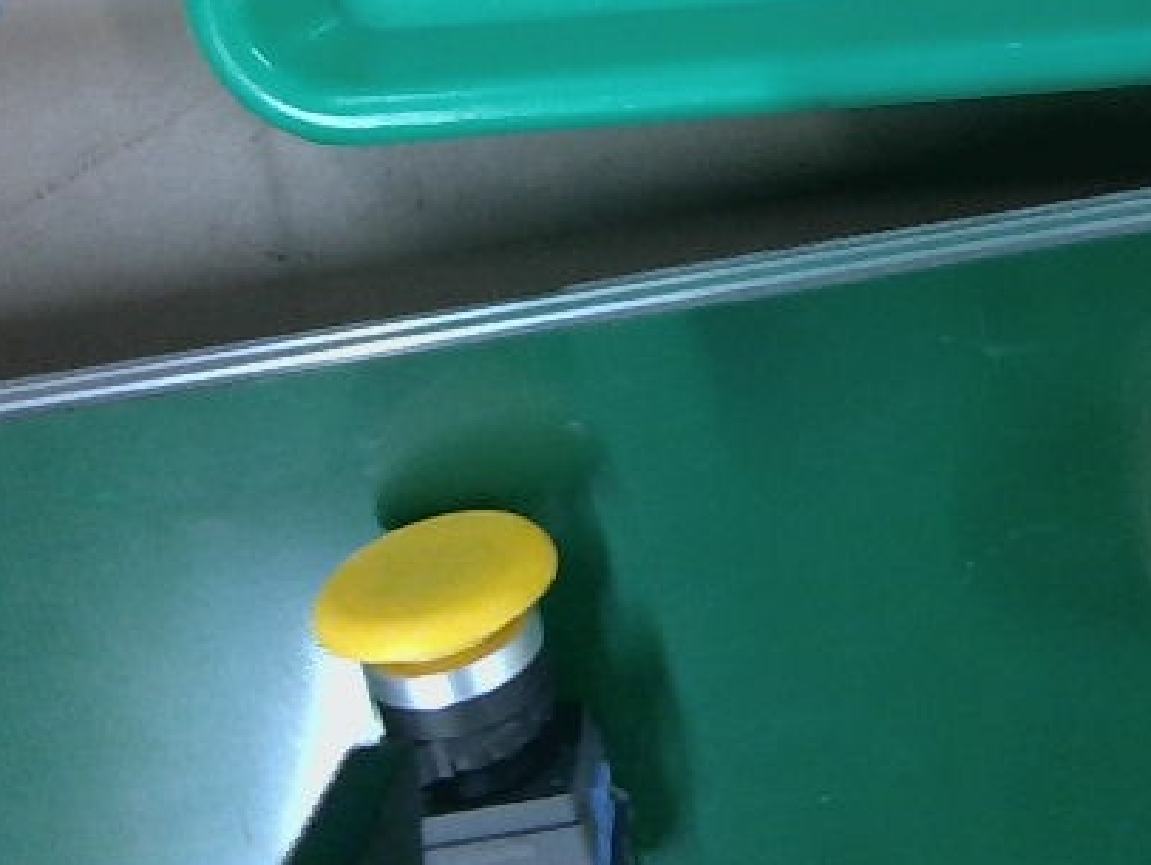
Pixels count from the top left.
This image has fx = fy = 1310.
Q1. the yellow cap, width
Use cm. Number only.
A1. 3.6

